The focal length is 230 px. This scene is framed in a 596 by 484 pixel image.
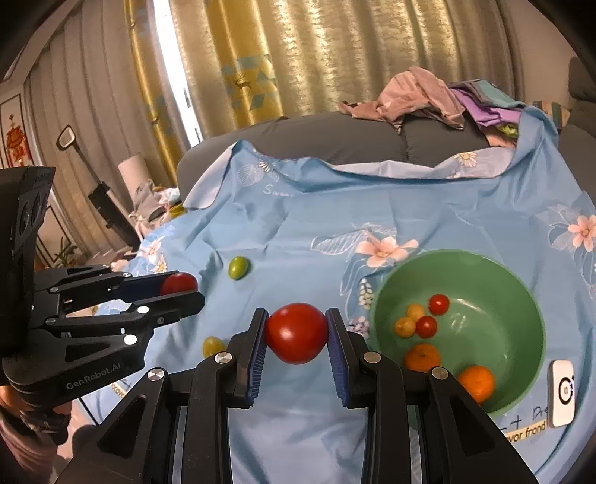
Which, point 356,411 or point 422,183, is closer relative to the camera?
point 356,411

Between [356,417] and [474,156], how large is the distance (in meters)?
0.615

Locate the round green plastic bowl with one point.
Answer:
(514, 298)

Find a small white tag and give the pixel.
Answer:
(563, 391)

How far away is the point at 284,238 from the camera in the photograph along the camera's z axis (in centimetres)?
42.7

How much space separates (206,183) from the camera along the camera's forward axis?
673mm

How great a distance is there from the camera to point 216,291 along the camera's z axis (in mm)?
386

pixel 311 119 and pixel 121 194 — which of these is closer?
pixel 311 119

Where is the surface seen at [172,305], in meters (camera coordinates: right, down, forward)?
(-0.078, 0.031, 0.127)

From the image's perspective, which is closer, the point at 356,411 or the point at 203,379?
the point at 203,379

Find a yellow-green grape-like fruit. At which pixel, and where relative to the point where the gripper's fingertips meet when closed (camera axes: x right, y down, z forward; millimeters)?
(212, 344), offset (-109, 79, 138)

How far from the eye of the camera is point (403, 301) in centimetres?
26.4

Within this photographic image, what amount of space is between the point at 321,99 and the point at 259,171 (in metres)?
0.556

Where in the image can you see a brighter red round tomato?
(296, 332)

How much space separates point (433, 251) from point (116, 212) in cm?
157.6

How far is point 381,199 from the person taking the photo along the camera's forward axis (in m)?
0.500

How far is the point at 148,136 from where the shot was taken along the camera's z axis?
1011 millimetres

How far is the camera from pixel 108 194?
1020mm

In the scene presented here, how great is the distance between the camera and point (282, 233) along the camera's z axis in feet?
1.491

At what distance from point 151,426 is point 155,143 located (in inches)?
57.46

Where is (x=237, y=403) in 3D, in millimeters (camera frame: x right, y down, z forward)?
(-20, 50, 65)
